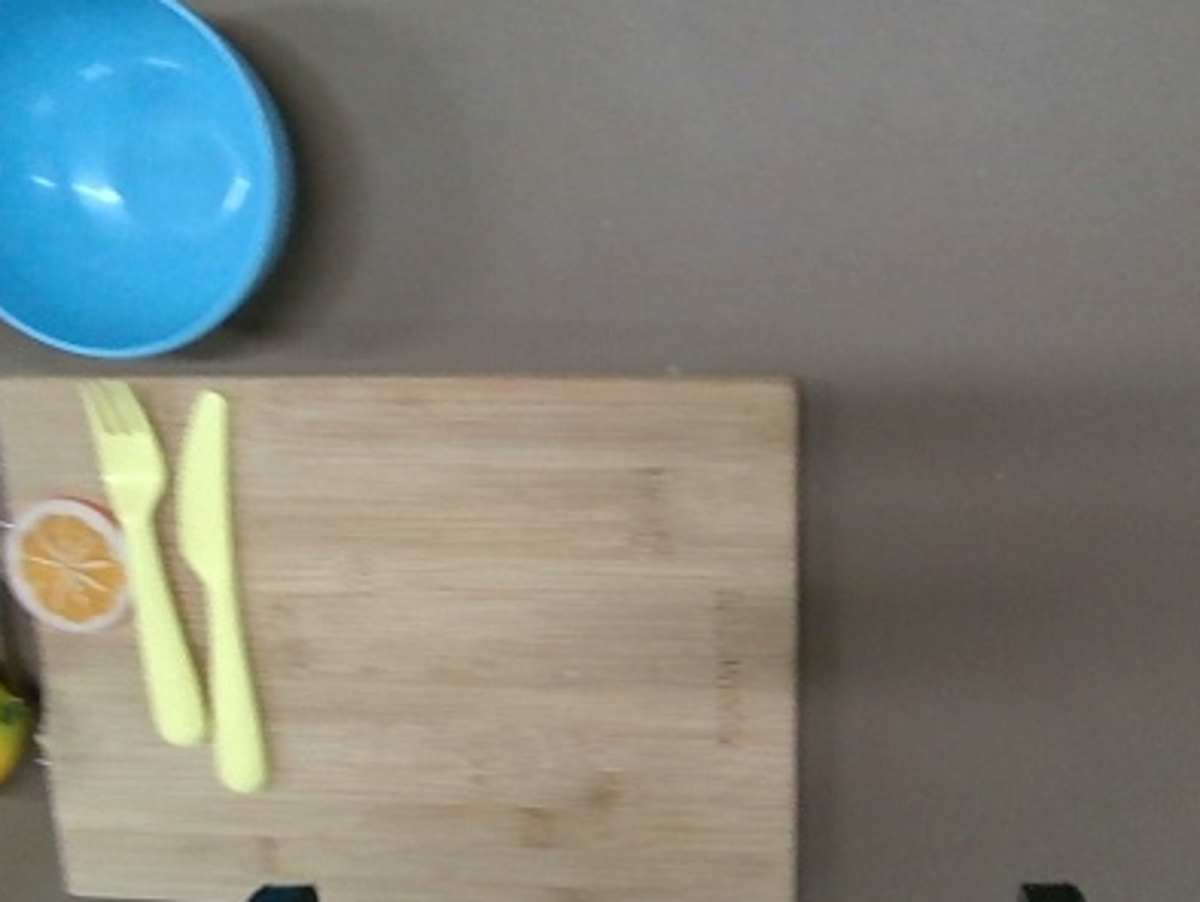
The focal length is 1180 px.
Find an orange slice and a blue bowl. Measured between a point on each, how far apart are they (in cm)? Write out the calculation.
Orange slice: pixel (62, 556), depth: about 49.0 cm
Blue bowl: pixel (98, 147), depth: about 45.2 cm
Offset in the image plane: about 16.5 cm
Depth offset = 49.0 - 45.2 = 3.8 cm
Distance = sqrt(offset in the image plane^2 + depth offset^2) = sqrt(16.5^2 + 3.8^2) = 16.9 cm
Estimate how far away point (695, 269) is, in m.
0.462
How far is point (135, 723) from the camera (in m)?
0.508
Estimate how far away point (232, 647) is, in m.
0.493
